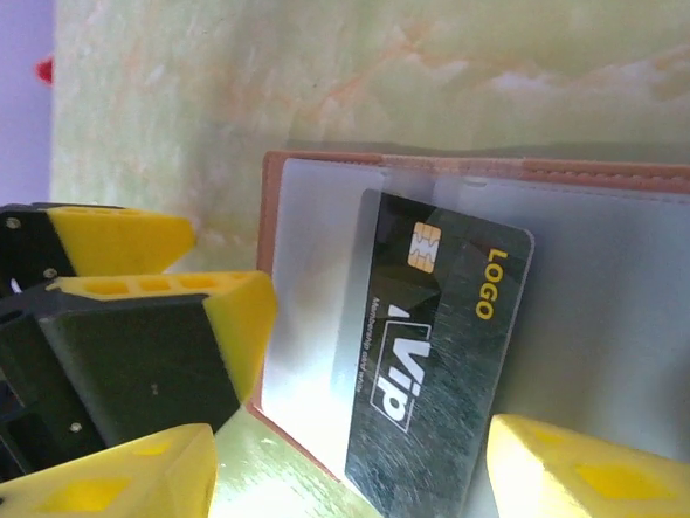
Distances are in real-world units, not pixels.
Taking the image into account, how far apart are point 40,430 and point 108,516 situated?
0.061 m

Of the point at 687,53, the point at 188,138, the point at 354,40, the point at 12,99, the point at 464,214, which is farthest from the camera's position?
the point at 12,99

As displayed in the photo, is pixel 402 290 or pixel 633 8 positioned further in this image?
pixel 402 290

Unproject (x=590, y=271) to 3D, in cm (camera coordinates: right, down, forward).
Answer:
(5.0, 0.3, 9.3)

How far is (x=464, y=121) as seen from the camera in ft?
0.382

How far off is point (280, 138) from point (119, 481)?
13.4cm

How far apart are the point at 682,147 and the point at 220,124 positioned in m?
0.180

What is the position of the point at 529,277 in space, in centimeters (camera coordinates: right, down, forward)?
(4.1, 0.4, 10.1)

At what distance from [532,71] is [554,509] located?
89 millimetres

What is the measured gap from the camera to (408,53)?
0.425ft

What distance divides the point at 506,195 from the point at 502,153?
0.037 feet

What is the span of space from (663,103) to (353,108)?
8.6 centimetres

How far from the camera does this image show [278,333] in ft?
0.551

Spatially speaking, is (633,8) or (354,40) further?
(354,40)

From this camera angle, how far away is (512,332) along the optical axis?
0.337ft

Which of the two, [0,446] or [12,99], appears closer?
[0,446]

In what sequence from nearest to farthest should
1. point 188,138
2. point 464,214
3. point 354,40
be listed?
1. point 464,214
2. point 354,40
3. point 188,138

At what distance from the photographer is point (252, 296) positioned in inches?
5.30

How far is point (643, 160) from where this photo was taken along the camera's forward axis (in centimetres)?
8.8

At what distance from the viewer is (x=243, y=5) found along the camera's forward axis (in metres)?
0.194

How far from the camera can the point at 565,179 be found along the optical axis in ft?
0.323

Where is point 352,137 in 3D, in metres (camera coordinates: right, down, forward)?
(0.002, -0.039, 0.147)

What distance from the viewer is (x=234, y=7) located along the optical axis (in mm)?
200
